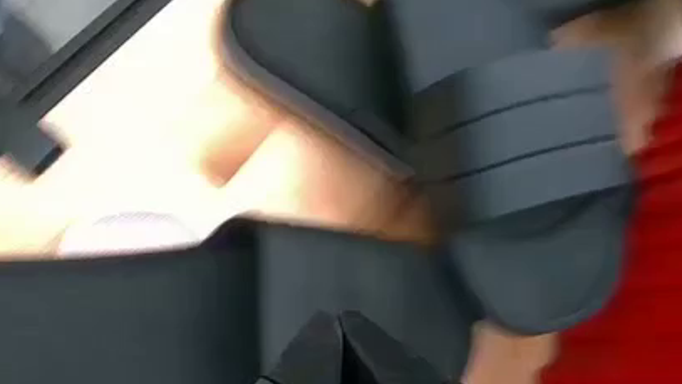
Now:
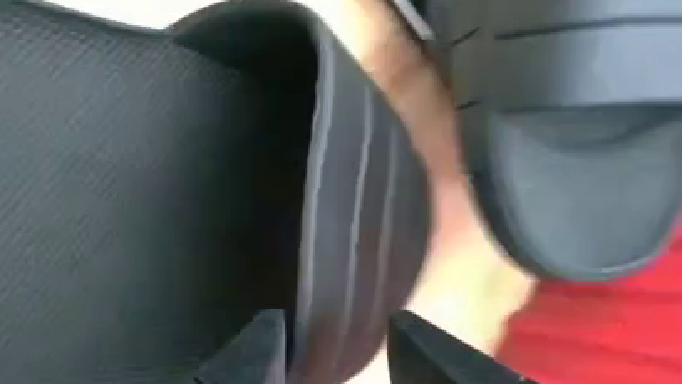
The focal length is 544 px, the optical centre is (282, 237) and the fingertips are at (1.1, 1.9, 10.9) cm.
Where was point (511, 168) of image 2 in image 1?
[471, 264]
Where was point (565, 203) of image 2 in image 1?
[522, 278]
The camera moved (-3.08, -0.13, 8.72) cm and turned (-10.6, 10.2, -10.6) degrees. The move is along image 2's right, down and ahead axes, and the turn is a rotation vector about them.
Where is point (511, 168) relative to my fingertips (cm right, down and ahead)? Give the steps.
In image 1: (471, 264)
Lens distortion: small
Without the rotation = (471, 264) rotated by (10.6, -10.2, 10.6) degrees = (370, 189)
Disparity in x = 370 - 511 = -141 px
Pixels from centre = 370 - 282 = 88 px
Depth = (focal length * move right - pixels from centre * move ahead) / disparity = (544 * (-3.08) - 88 * 8.72) / (-141) = (-1675.52 - 767.36) / (-141) = -2442.88 / (-141) = 17.3 cm
Right of the camera = (x - centre x) * depth / focal length = (511 - 282) * 17.3 / 544 = 7.3 cm
Down from the camera = (y - centre y) * depth / focal length = (168 - 237) * 17.3 / 544 = -2.2 cm
Offset = (right, down, depth) - fingertips = (7.3, -2.2, 17.3) - (1.1, 1.9, 10.9) = (6.2, -4.1, 6.4) cm
Between the fingers? no
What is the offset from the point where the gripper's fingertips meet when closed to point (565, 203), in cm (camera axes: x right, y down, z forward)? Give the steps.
In image 1: (522, 278)
Lens distortion: small
Without the rotation = (522, 278) rotated by (10.6, -10.2, 10.6) degrees = (412, 210)
Disparity in x = 412 - 565 = -153 px
Pixels from centre = 412 - 282 = 130 px
Depth = (focal length * move right - pixels from centre * move ahead) / disparity = (544 * (-3.08) - 130 * 8.72) / (-153) = (-1675.52 - 1133.6) / (-153) = -2809.12 / (-153) = 18.4 cm
Right of the camera = (x - centre x) * depth / focal length = (565 - 282) * 18.4 / 544 = 9.6 cm
Down from the camera = (y - centre y) * depth / focal length = (203 - 237) * 18.4 / 544 = -1.1 cm
Offset = (right, down, depth) - fingertips = (9.6, -1.1, 18.4) - (1.1, 1.9, 10.9) = (8.5, -3.0, 7.5) cm
Between the fingers? no
